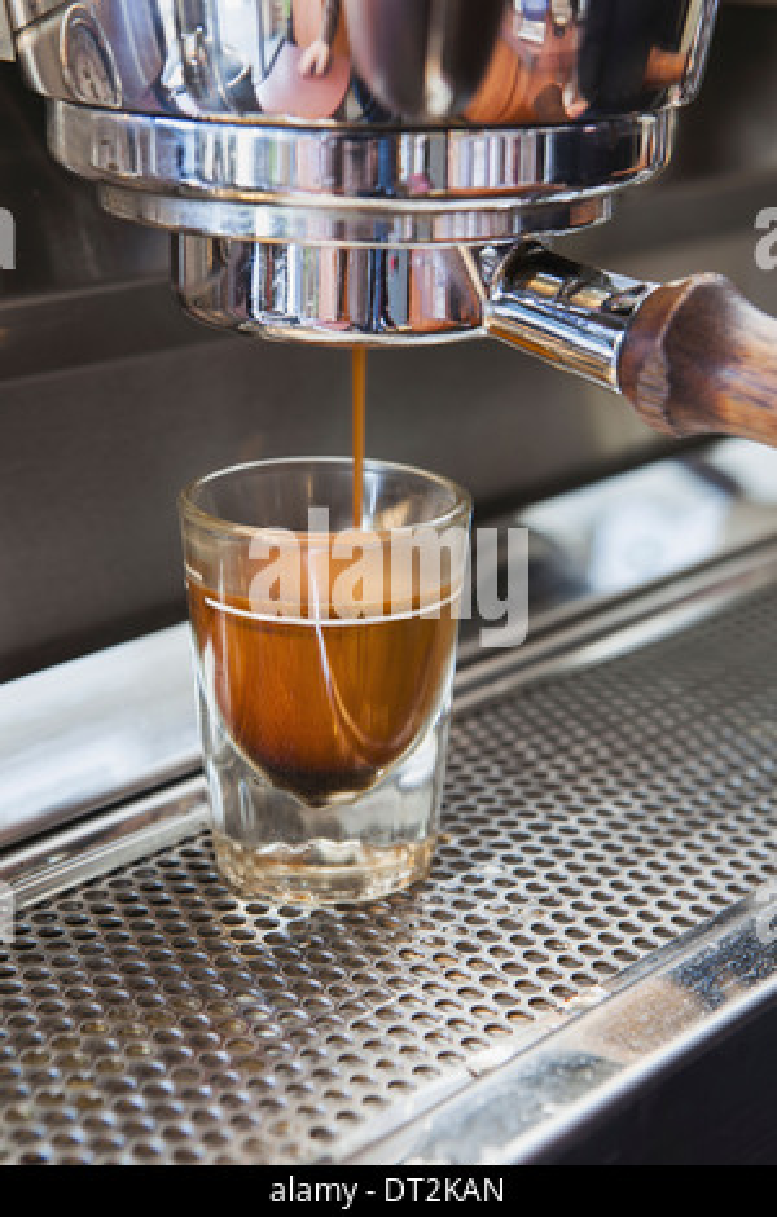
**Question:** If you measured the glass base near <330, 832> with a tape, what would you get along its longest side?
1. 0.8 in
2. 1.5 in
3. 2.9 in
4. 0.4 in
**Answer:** 2. 1.5 in

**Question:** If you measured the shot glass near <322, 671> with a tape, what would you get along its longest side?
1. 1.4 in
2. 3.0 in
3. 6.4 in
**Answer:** 2. 3.0 in

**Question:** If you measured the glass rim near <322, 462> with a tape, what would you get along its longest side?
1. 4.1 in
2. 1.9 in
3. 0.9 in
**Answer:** 2. 1.9 in

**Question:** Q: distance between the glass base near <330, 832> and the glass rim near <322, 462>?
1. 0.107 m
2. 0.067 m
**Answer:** 2. 0.067 m

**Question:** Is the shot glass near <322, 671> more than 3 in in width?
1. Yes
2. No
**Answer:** 2. No

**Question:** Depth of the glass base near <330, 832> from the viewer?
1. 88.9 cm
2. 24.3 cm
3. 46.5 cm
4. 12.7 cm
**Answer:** 3. 46.5 cm

